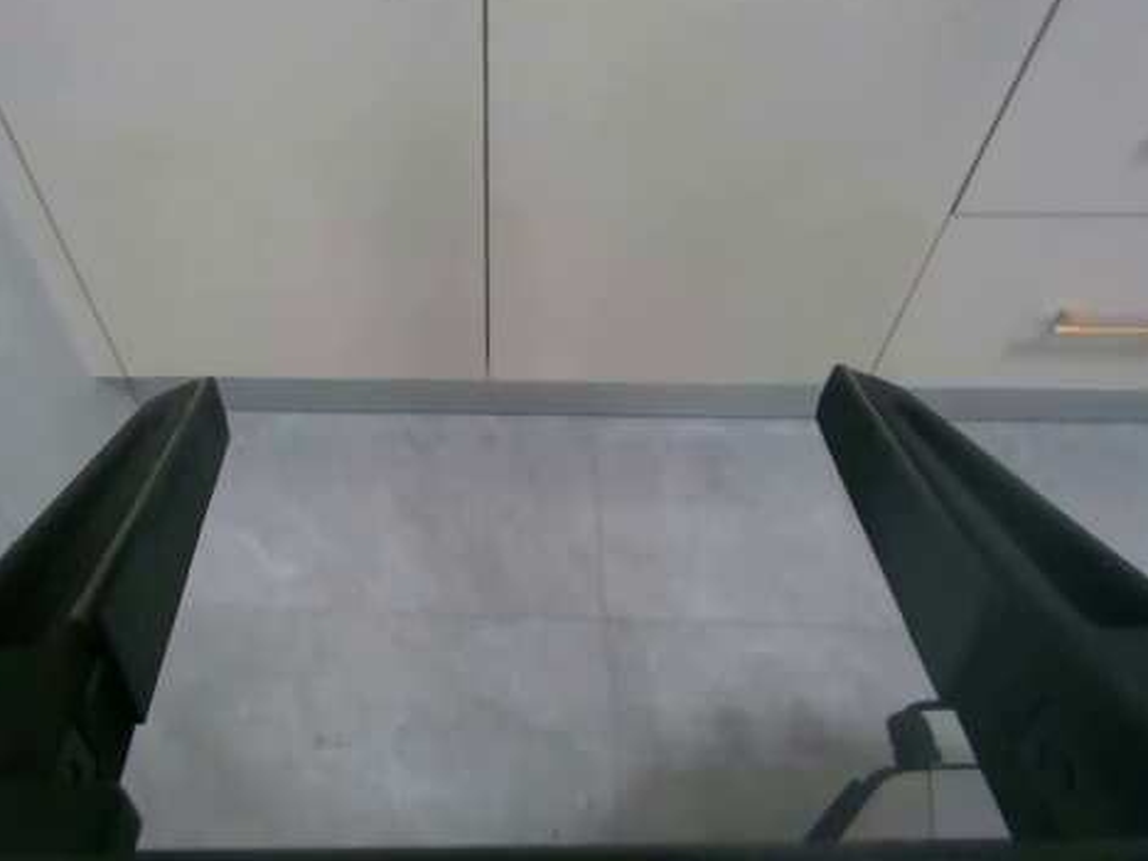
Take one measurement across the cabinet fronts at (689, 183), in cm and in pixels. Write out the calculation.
Actual span ≈ 42.2 cm
Endpoints: (490, 183), (959, 183)
Apparent span = 959 − 490 = 469 px
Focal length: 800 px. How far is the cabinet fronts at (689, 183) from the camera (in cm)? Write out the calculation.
Distance = focal length × actual span ÷ apparent span = 800 × 42.2 ÷ 469 = 72.0 cm
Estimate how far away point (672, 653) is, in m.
0.838
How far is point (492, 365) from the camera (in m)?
0.906
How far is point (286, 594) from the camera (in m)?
0.887
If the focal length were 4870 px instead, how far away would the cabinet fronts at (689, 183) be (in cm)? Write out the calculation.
Distance = focal length × actual span ÷ apparent span = 4870 × 42.2 ÷ 469 = 438.2 cm
